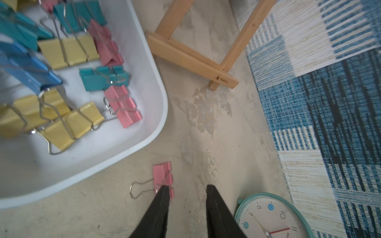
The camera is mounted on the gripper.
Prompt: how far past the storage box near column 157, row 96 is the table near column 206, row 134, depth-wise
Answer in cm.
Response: about 10.8 centimeters

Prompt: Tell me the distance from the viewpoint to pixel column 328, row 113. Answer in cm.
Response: about 37.1 centimeters

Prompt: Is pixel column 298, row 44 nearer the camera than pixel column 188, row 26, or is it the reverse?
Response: pixel column 188, row 26

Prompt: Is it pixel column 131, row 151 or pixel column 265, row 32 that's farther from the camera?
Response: pixel column 265, row 32

